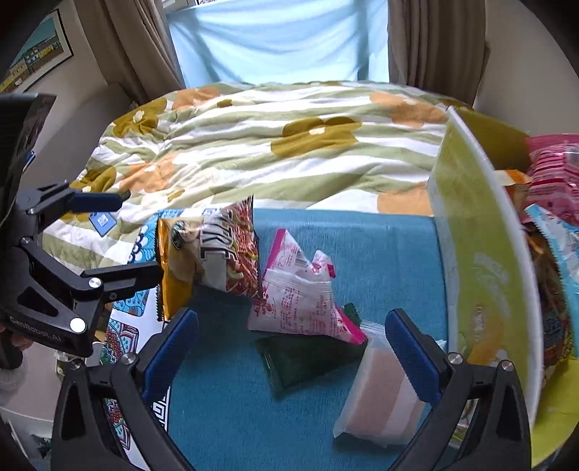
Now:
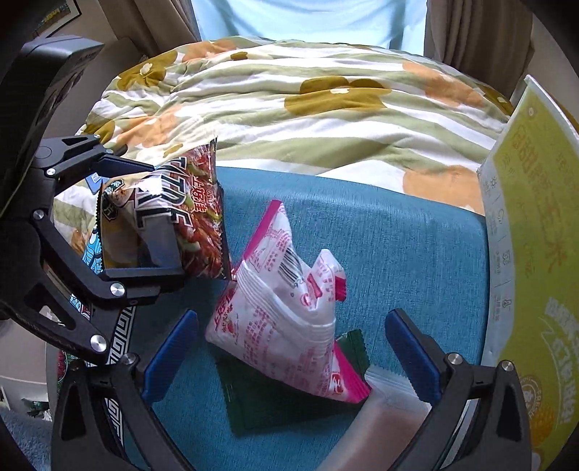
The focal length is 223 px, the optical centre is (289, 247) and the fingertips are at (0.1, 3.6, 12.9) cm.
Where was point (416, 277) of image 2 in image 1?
[385, 266]
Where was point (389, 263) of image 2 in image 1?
[365, 259]
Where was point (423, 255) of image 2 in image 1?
[389, 251]
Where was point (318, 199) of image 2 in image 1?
[312, 224]
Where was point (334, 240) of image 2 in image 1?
[326, 249]
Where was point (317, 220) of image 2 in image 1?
[314, 238]
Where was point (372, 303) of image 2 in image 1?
[357, 285]
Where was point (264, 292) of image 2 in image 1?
[288, 277]
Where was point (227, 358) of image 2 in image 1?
[265, 338]
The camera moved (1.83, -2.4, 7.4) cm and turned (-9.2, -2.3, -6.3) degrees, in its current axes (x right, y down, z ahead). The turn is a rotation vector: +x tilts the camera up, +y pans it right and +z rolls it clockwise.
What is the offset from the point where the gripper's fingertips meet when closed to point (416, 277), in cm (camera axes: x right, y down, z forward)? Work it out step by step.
In image 1: (385, 266)
Lens distortion: significant, but it mostly cancels in the depth
Corrected for the turn = (385, 266) rotated by (9.2, 2.3, 6.3) degrees = (395, 241)
Parallax in y = 241 - 277 = -36 px
Pixels from centre = 241 - 247 = -6 px
Depth = (focal length * move down - pixels from centre * move ahead) / parallax = (223 * (-2.4) - (-6) * 7.4) / (-36) = (-535.2 - (-44.4)) / (-36) = -490.8 / (-36) = 13.6 cm
Right of the camera ≈ 8.8 cm
Down from the camera ≈ 2.1 cm
Offset = (right, down, depth) - fingertips = (8.8, 2.1, 13.6) - (0.1, 3.6, 12.9) = (8.7, -1.5, 0.7) cm
Would the fingertips close on that exact spot? no
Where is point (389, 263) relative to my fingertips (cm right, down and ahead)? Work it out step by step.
In image 1: (365, 259)
Lens distortion: small
Corrected for the turn = (365, 259) rotated by (9.2, 2.3, 6.3) degrees = (375, 232)
Parallax in y = 232 - 263 = -31 px
Pixels from centre = 232 - 247 = -15 px
Depth = (focal length * move down - pixels from centre * move ahead) / parallax = (223 * (-2.4) - (-15) * 7.4) / (-31) = (-535.2 - (-111)) / (-31) = -424.2 / (-31) = 13.7 cm
Right of the camera ≈ 6.6 cm
Down from the camera ≈ 1.1 cm
Offset = (right, down, depth) - fingertips = (6.6, 1.1, 13.7) - (0.1, 3.6, 12.9) = (6.5, -2.5, 0.8) cm
Would the fingertips close on that exact spot? no
